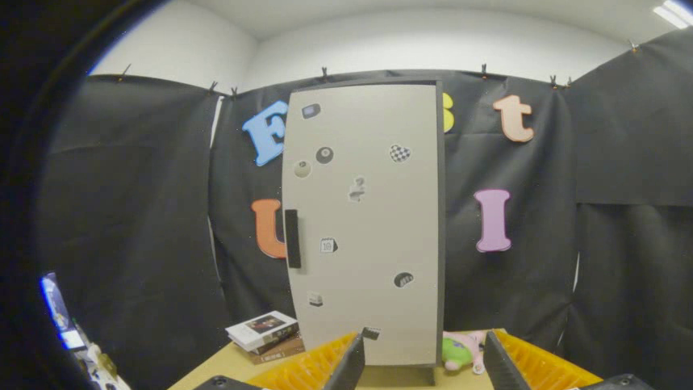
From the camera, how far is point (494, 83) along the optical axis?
3.420 ft

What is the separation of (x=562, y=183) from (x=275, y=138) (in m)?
1.394

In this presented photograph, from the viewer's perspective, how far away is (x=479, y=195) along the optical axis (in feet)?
3.280

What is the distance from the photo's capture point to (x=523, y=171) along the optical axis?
0.951 meters

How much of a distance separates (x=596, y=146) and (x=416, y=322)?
1073 mm

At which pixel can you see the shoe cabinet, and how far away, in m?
(365, 223), 0.587 m

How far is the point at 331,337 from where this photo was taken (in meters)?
0.597

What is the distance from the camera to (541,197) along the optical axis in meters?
0.935

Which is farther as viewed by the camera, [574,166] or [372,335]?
[574,166]

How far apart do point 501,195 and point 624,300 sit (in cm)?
73.5

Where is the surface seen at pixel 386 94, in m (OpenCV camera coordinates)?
(0.078, -0.282, 0.595)

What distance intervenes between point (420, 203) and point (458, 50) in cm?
114.9

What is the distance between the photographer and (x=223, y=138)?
4.455 feet

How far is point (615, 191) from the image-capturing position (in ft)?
1.978

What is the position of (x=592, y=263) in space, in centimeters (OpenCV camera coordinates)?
(101.4, 28.7, 71.3)

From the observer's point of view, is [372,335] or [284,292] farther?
[284,292]

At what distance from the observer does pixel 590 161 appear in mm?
767
